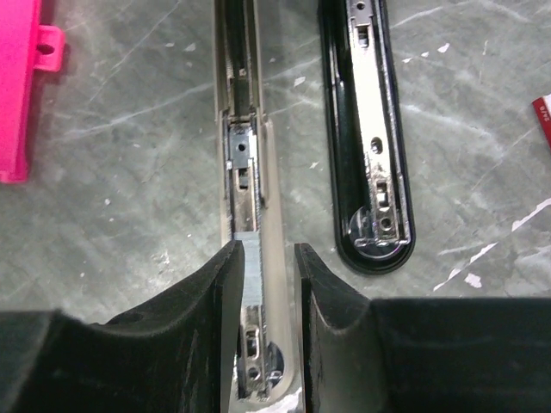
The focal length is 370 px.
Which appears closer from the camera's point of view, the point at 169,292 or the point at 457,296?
the point at 169,292

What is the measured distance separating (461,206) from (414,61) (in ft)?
0.276

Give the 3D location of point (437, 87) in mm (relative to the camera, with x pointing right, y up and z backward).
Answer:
(90, 66, -204)

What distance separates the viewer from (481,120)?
0.657 ft

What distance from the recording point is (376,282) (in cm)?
20.1

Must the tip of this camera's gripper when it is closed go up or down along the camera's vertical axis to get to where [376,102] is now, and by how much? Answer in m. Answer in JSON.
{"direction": "up", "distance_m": 0.068}

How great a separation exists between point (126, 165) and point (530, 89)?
23.0cm

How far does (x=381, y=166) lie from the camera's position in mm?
176

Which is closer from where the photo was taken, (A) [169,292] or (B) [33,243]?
(A) [169,292]

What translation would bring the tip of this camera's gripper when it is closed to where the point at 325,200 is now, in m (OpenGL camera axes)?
(0.030, 0.021, -0.057)

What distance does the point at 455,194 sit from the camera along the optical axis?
0.199m

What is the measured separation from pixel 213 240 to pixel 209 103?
79 millimetres

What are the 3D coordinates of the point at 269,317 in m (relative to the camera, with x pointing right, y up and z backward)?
(-0.003, -0.061, -0.205)

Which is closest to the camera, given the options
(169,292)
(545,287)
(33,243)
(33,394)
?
(33,394)

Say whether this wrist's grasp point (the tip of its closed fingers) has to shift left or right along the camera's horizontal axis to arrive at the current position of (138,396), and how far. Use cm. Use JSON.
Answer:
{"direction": "left", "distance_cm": 1.7}

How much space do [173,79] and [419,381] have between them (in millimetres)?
221

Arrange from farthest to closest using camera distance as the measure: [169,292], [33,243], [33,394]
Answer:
1. [33,243]
2. [169,292]
3. [33,394]

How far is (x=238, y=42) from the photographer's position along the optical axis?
18.9cm

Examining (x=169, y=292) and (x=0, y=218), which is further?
(x=0, y=218)

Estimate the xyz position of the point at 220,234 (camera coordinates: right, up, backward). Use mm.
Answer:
(-30, -16, -209)

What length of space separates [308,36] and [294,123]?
5.1 centimetres

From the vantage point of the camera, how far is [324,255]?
0.670 ft

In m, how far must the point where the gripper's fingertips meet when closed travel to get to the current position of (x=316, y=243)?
0.061

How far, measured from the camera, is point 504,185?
7.76 inches

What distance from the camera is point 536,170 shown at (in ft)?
0.643

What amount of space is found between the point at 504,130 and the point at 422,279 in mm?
93

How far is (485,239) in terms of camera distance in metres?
0.196
